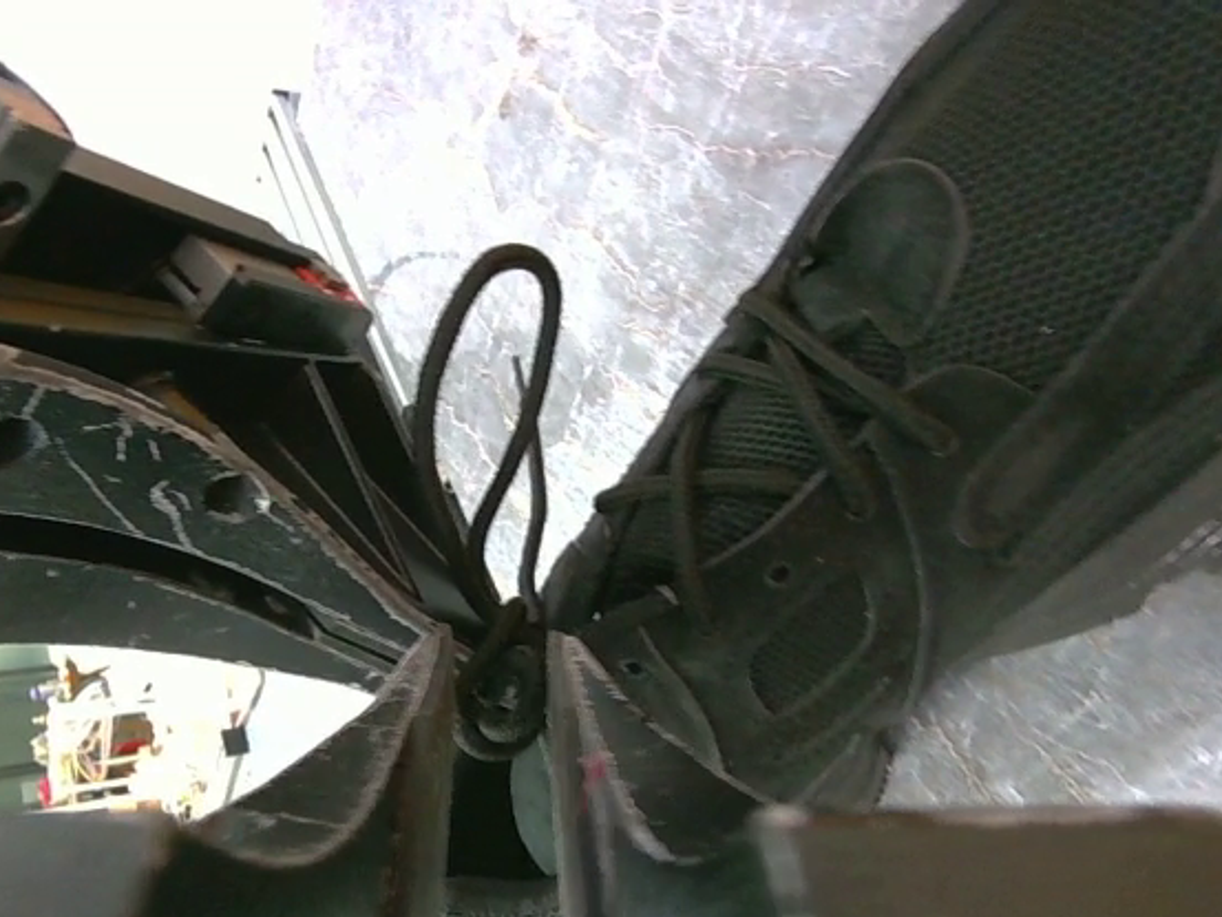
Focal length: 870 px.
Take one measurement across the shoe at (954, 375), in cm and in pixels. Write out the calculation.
Physical size ≈ 9.3 cm
Endpoints: (783, 252), (1208, 559)
Apparent size = sqrt((1208 - 783)^2 + (559 - 252)^2) = 524 px
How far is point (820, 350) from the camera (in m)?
0.14
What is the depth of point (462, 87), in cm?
40.7
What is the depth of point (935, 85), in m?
0.14
